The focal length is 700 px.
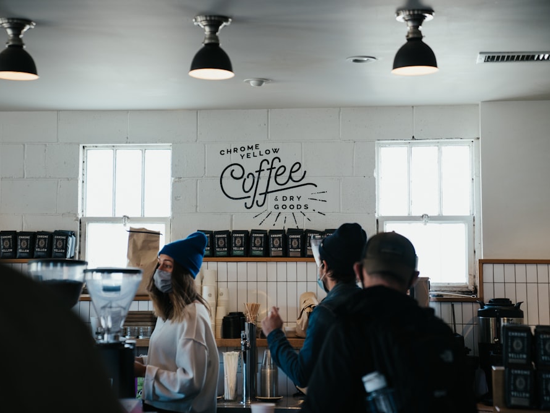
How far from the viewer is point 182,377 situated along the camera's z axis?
341 cm

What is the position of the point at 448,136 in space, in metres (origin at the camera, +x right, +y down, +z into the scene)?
(1.50, -0.60, 6.03)

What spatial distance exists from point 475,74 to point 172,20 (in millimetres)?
2323

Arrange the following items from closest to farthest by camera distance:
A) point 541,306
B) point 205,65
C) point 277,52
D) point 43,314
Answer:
1. point 43,314
2. point 205,65
3. point 277,52
4. point 541,306

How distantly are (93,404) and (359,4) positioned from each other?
130 inches

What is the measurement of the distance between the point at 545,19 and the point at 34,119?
4.41 meters

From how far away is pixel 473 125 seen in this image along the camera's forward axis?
6.00m

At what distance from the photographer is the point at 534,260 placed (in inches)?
225

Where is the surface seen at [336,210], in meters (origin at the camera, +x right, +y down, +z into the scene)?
(0.54, 0.03, 6.04)

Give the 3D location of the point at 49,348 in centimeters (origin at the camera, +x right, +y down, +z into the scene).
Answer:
(-18, 11, 56)

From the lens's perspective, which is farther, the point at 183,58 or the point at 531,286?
the point at 531,286

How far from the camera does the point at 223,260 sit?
5988 mm

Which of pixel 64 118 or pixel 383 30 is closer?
pixel 383 30

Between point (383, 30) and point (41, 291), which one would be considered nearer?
point (41, 291)

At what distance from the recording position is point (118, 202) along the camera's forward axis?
249 inches

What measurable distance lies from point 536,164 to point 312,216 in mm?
1912

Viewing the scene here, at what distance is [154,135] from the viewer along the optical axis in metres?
6.23

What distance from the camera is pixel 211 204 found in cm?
612

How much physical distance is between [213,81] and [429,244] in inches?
93.2

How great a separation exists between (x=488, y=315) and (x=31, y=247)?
389 cm

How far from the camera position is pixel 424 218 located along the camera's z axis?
6055 millimetres

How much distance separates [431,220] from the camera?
607 cm

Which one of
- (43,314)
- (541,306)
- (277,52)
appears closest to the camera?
(43,314)
